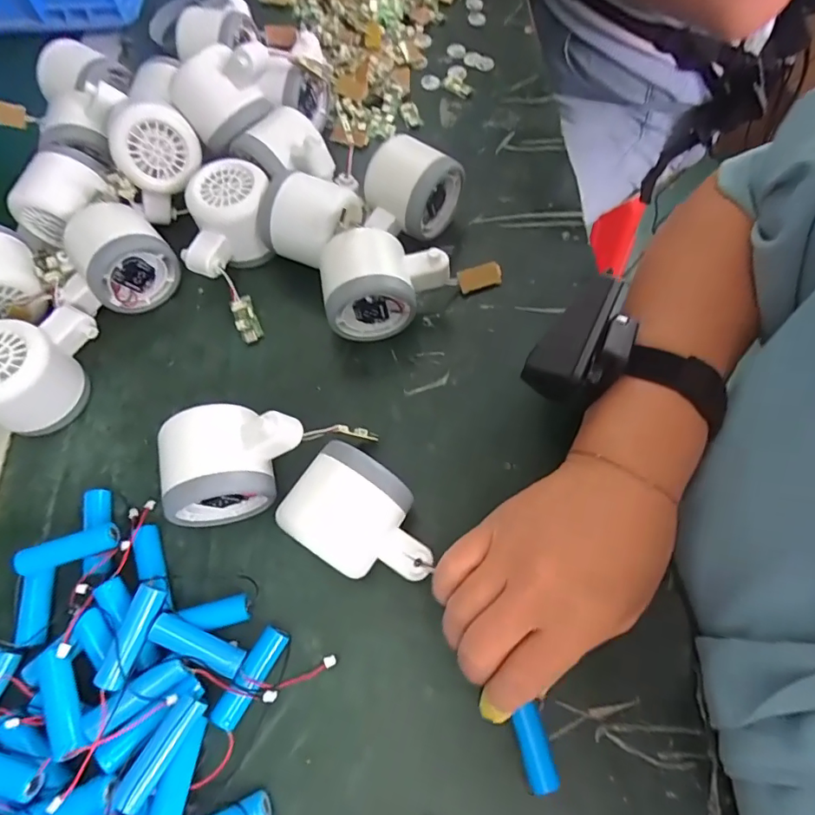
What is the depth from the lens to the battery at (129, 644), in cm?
25.5
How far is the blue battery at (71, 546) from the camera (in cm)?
28.1
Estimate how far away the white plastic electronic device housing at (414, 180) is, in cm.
36.7
